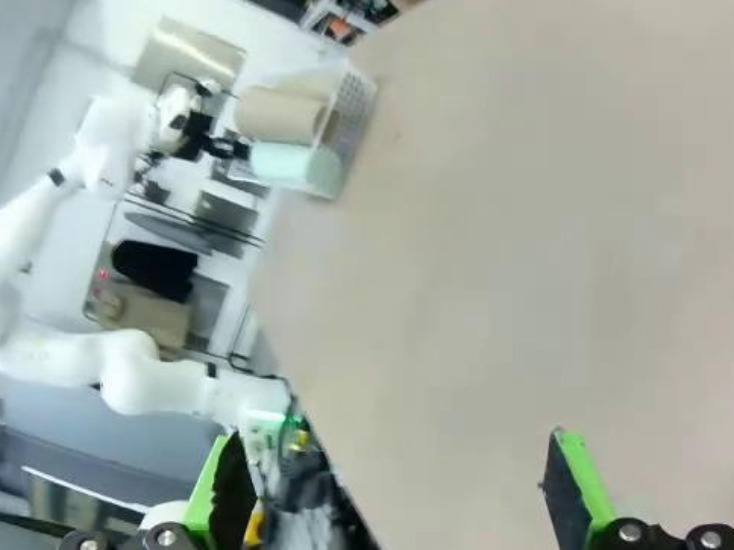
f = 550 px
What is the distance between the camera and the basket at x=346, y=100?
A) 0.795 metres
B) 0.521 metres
A)
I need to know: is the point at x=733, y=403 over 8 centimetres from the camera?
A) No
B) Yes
B)
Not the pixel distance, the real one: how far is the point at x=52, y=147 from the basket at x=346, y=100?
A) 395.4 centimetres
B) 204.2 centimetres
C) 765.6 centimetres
A)
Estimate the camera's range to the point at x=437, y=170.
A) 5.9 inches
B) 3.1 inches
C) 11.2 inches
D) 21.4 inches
D)
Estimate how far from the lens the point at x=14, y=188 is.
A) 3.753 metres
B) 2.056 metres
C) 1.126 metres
A)
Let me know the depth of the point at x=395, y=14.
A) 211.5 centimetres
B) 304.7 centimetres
B)
